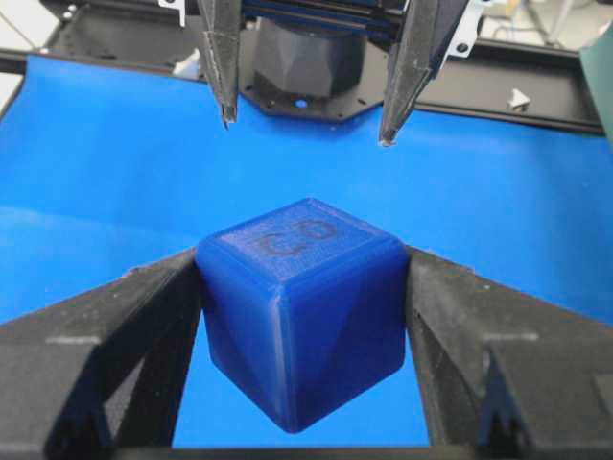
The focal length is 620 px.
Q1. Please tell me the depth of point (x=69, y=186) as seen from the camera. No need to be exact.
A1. Point (x=69, y=186) sits about 23 inches away.

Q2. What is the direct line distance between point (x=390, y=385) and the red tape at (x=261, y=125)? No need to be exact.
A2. There isn't a red tape in this view.

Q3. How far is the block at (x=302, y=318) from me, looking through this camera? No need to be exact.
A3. That's 4 inches.

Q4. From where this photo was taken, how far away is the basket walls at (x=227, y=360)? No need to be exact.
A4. I can't spot any basket walls.

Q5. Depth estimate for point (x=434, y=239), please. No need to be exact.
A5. Roughly 24 inches.

